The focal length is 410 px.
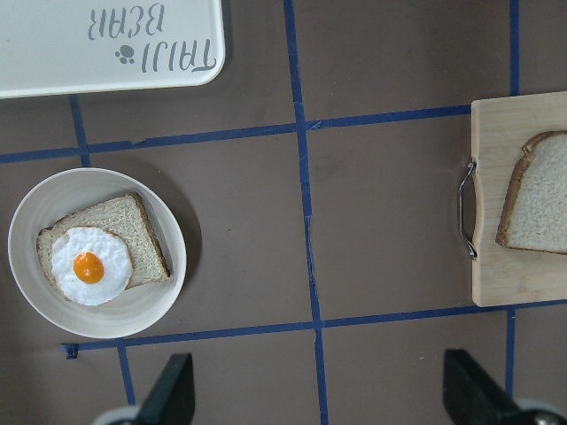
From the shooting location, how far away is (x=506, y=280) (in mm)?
478

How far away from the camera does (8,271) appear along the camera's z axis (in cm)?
49.2

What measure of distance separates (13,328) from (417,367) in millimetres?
505

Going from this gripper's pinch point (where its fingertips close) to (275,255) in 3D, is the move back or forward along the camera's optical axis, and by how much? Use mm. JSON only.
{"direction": "forward", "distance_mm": 327}

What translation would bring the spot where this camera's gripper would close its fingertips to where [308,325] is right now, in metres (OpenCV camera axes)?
(0.017, 0.081, 0.345)

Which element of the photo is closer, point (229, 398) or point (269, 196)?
point (269, 196)

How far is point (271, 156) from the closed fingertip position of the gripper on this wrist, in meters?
0.328

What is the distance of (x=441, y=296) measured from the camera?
1.633ft

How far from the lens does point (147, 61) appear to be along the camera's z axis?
441 mm

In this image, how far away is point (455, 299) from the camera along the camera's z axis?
1.636ft

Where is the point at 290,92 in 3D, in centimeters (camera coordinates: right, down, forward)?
(0.5, -13.1, 45.0)

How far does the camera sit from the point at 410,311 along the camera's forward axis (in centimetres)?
50.2

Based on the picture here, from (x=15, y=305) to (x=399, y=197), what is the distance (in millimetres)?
479

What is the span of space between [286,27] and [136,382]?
1.516 ft

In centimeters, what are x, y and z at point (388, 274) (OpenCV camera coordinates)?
(12.3, 7.3, 49.2)

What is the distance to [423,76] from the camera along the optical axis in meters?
0.447

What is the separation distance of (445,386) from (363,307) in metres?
0.361

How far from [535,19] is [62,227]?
563 millimetres

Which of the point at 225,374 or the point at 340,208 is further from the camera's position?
the point at 225,374

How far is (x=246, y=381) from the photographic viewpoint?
521 millimetres

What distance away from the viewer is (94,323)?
1.596ft

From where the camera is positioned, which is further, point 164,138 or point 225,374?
point 225,374

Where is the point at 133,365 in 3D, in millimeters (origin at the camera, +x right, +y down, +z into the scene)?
(-191, 192, 517)

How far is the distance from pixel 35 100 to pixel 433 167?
449 mm

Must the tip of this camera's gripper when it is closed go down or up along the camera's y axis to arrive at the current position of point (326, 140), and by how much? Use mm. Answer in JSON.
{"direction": "up", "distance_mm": 138}
